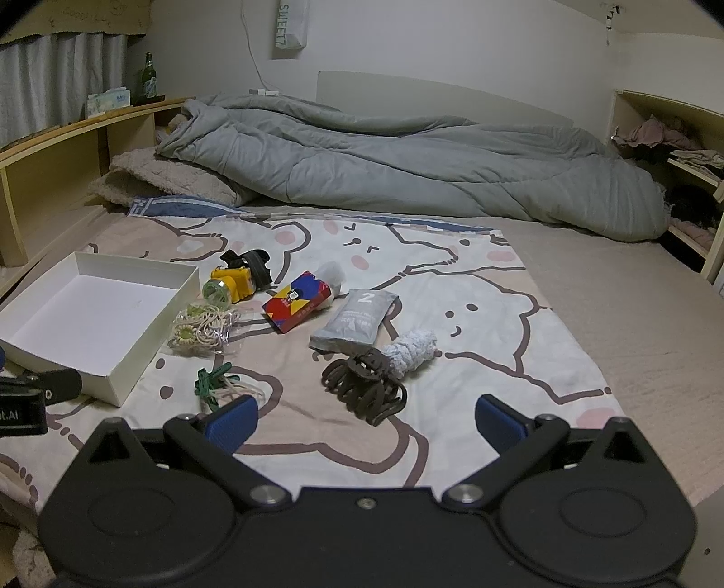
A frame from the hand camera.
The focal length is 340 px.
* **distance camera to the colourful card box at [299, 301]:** 47.2 cm
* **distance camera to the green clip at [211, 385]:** 34.9 cm
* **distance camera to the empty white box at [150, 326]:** 36.6 cm
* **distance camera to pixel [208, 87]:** 108.3 cm
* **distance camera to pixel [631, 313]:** 55.4 cm
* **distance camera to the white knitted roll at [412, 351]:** 39.6 cm
